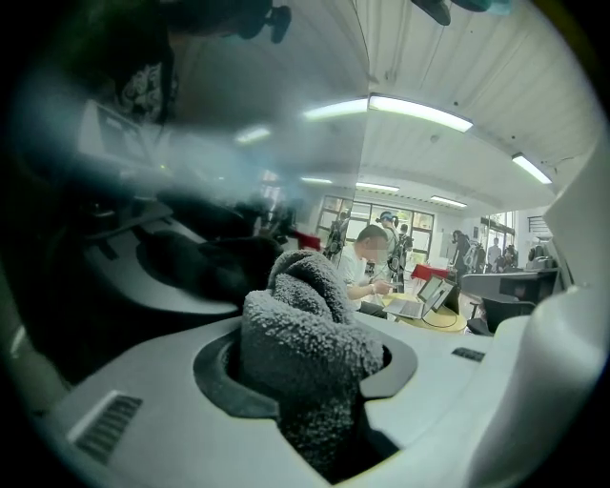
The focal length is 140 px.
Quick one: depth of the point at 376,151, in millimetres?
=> It's 2439 millimetres away.
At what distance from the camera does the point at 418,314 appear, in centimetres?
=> Roughly 62.3 centimetres from the viewpoint.
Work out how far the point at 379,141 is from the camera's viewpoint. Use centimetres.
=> Close to 212.7 centimetres.
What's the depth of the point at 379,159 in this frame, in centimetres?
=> I'd estimate 270.5 centimetres.
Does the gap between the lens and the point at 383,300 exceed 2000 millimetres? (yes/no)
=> No.
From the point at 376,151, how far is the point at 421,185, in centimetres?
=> Approximately 163.4 centimetres.
